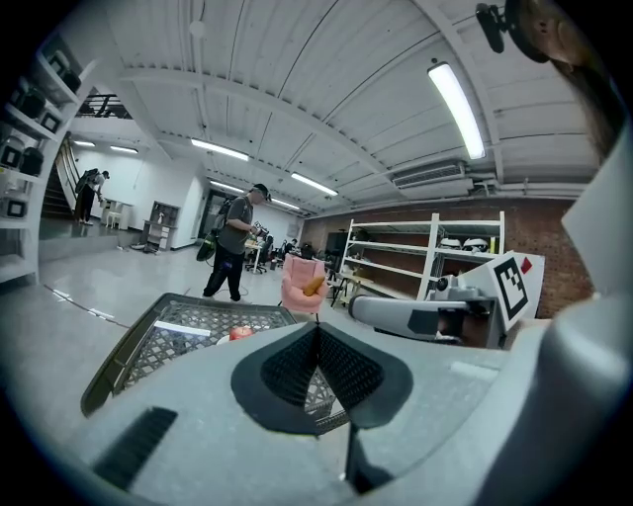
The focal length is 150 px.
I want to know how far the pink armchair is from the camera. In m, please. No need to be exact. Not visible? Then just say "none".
2.3
